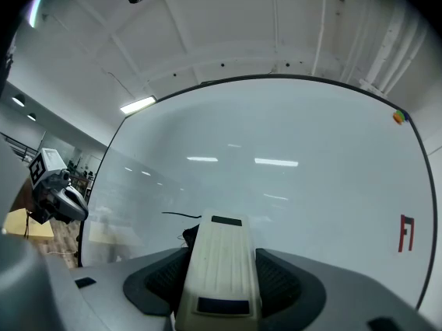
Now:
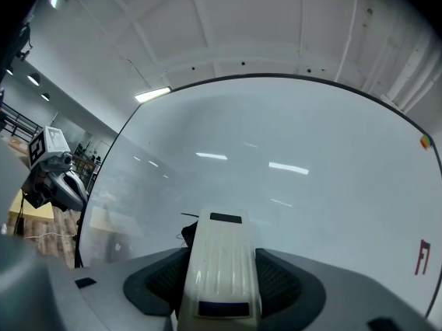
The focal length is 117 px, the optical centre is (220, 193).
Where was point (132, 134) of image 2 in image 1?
[121, 146]
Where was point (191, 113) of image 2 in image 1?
[174, 123]
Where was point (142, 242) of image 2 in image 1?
[140, 247]
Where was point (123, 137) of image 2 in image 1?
[112, 149]
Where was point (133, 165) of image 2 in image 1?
[125, 176]
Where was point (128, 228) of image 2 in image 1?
[127, 236]
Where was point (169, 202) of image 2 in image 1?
[161, 207]
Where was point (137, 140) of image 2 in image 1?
[127, 151]
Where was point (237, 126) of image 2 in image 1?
[216, 131]
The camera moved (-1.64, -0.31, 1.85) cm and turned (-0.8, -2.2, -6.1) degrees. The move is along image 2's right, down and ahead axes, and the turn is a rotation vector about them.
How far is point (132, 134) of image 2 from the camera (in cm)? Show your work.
Same point in image 1: (121, 146)
Lens distortion: too large to triangulate
Estimated depth ≈ 36.8 cm
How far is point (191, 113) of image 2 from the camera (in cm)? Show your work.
Same point in image 1: (174, 123)
Lens distortion: too large to triangulate
Estimated depth ≈ 25.5 cm
